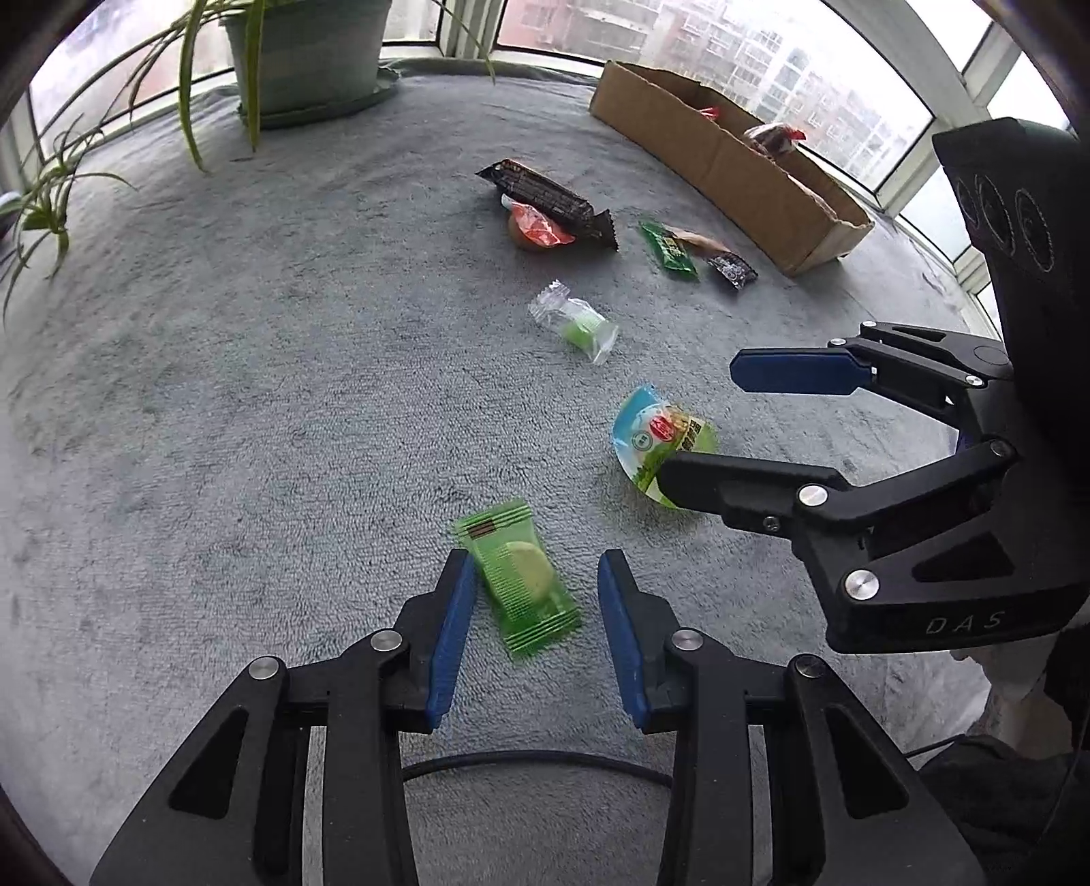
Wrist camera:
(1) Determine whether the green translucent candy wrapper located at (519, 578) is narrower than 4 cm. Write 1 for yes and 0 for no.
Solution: 1
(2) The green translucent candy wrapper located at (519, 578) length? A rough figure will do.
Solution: 5 cm.
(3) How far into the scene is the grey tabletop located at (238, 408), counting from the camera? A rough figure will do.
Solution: 13 cm.
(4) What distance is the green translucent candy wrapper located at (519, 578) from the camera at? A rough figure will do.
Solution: 12 cm.
